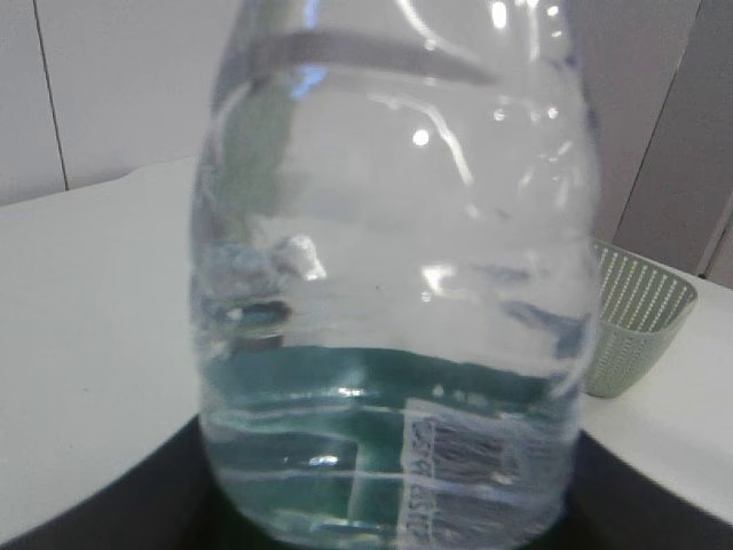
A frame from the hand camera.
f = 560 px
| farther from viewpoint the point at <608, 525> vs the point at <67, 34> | the point at <67, 34> |
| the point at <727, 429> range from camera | 55 cm |
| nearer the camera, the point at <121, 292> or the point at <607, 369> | the point at <607, 369> |
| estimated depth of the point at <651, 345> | 50 cm |
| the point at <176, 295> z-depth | 64 cm |
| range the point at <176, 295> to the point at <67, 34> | 40 cm |
